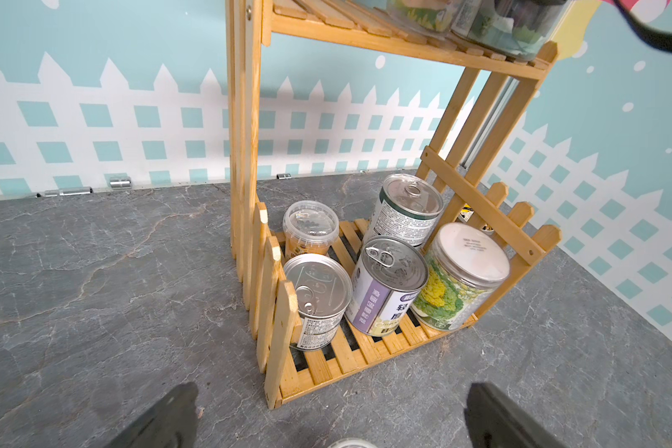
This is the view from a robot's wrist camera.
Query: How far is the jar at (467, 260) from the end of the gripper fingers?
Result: ~256 mm.
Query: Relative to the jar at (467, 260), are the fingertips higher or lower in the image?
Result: Lower.
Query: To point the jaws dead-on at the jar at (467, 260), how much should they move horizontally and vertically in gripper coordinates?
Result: Right 149 mm / down 63 mm.
